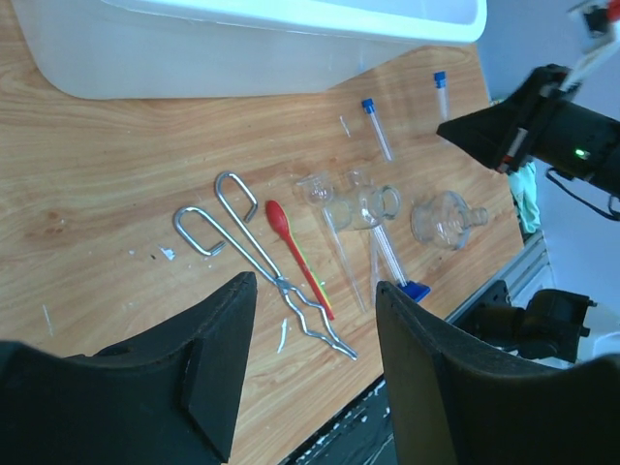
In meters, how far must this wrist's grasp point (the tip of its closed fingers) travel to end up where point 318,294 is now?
0.257

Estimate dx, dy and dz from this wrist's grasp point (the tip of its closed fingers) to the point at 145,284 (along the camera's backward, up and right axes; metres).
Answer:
(-0.151, -0.020, -0.135)

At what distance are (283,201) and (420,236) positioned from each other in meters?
0.218

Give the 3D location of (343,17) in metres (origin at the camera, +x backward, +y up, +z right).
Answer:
(-0.206, 0.120, 0.015)

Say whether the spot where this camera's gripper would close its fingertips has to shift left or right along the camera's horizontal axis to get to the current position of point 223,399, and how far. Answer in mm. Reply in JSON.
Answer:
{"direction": "left", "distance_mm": 24}

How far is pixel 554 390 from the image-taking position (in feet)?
0.137

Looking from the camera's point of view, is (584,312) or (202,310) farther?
(584,312)

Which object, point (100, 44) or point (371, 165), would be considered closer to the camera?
point (100, 44)

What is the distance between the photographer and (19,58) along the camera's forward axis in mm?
260

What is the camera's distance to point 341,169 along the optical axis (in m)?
0.440

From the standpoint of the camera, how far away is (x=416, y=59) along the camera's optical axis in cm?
55.0

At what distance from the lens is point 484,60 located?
74.3cm

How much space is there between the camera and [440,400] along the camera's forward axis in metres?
0.069

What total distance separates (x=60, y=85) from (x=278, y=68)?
0.156 meters

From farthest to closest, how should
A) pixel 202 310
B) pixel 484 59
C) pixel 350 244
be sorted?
1. pixel 484 59
2. pixel 350 244
3. pixel 202 310

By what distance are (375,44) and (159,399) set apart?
287 millimetres

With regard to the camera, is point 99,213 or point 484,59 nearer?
point 99,213

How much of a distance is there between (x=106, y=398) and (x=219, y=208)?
0.303 m

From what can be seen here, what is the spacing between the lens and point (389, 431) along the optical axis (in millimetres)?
455

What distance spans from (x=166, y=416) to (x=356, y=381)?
39.7cm

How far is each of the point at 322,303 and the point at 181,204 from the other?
6.95 inches

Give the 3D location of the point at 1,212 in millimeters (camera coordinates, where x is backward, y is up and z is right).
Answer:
(-248, 15, -208)

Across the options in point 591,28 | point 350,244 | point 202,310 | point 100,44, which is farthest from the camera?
point 350,244

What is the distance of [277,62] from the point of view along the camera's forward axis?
279 mm

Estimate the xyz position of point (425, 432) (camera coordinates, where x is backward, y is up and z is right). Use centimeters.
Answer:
(-7.8, -4.1, 2.3)

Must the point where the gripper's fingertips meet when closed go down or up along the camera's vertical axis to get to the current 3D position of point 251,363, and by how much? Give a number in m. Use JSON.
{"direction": "down", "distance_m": 0.100}

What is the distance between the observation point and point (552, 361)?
48.7 centimetres
